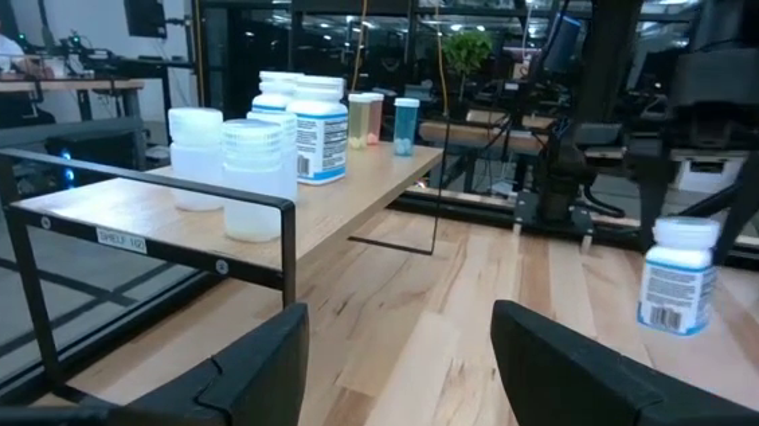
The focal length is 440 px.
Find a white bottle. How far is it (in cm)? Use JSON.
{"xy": [673, 309], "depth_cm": 31.1}
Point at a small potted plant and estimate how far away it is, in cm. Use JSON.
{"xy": [468, 47], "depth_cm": 235.5}
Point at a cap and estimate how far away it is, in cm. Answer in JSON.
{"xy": [683, 233], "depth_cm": 30.4}
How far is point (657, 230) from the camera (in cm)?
31.7
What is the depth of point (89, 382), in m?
0.34
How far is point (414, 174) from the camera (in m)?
0.43
